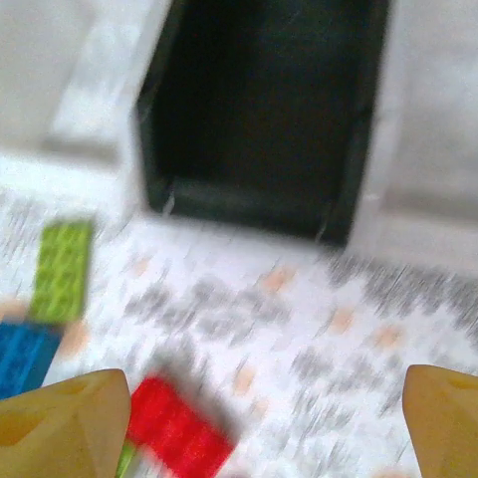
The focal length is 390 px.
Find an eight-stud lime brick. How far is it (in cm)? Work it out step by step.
Pixel: (63, 263)
Opposite edges: (54, 322), (70, 222)
Apparent size = sqrt((70 - 54)**2 + (322 - 222)**2) = 101 px
Actual size ~ 6.6 cm
Distance from the camera = focal length * actual size / apparent size = 390 * 6.6 / 101 = 25.5 cm
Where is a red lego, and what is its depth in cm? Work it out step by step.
Pixel: (184, 442)
Opposite edges: (156, 457), (192, 410)
Apparent size = sqrt((192 - 156)**2 + (457 - 410)**2) = 59 px
Actual size ~ 3.0 cm
Distance from the camera = focal length * actual size / apparent size = 390 * 3.0 / 59 = 19.8 cm
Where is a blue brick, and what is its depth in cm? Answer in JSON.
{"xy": [16, 362], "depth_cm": 22.9}
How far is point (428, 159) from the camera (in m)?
0.256
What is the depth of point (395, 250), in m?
0.216
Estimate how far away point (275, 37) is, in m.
0.292
